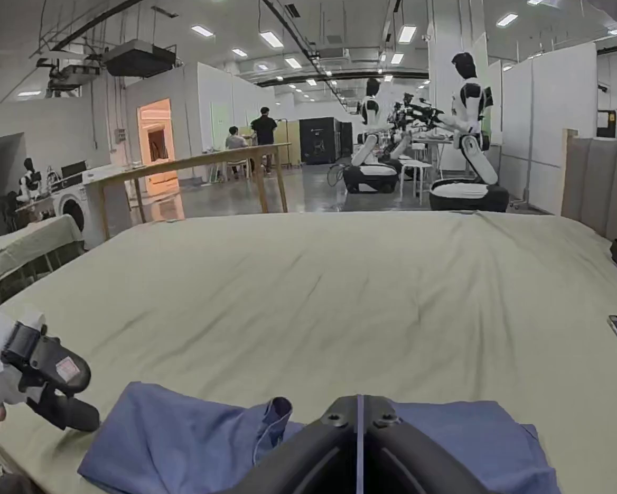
quick q: the surface at [516, 140] farther from cam than the surface at [543, 392]? True or false?
true
In the actual world, the surface at [462, 108] is how far from the surface at [321, 121]? Report lengths in feet. Use a full sentence.
Measured in 3D, the distance from the surface at [462, 108] to the surface at [321, 121] is 18.8 feet.
The surface at [432, 192] farther than the surface at [462, 108] by? Report lengths in feet. Use a full sentence.
The surface at [432, 192] is farther from the camera than the surface at [462, 108] by 1.1 feet.
Estimate how far from the lens the surface at [321, 121] is. Report lengths in feet. Use a full sentence.
From the viewpoint of this photo, the surface at [321, 121] is 24.2 feet away.
What's the 3D distance the surface at [432, 192] to the surface at [543, 392]? Report lengths in feet. Use a full sentence.
Taking depth into account, the surface at [432, 192] and the surface at [543, 392] are 8.0 feet apart.
